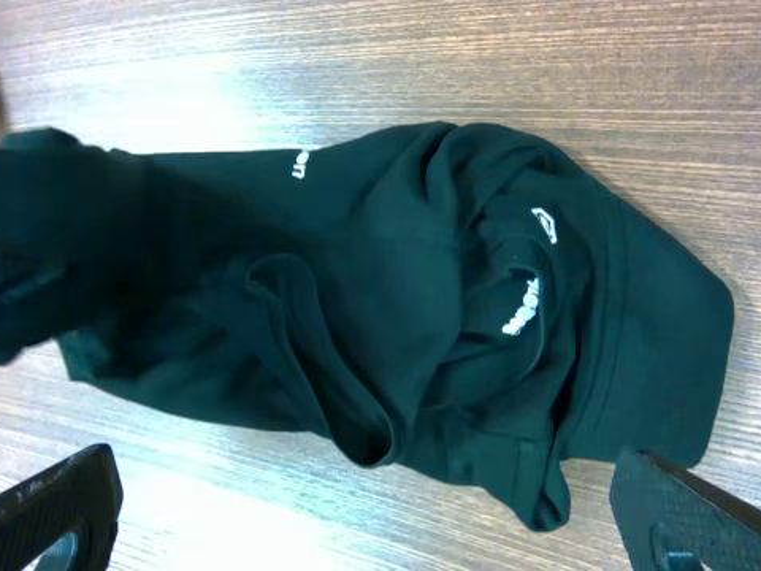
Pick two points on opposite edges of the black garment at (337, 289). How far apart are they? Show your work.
Real size ≈ 18.8 cm
Edge pixels: (293, 430), (387, 130)
Size in the image = √((387 - 293)² + (430 - 130)²) = 314 px
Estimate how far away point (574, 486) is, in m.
0.271
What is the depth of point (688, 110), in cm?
26.0
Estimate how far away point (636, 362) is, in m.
0.231
